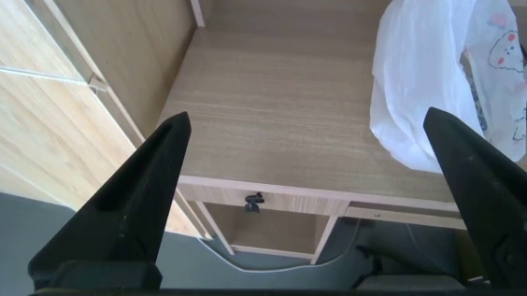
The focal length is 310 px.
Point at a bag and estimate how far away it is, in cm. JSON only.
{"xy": [446, 63], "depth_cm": 34.9}
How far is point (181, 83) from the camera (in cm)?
51.5
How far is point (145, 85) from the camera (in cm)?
47.9
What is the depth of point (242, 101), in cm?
49.6
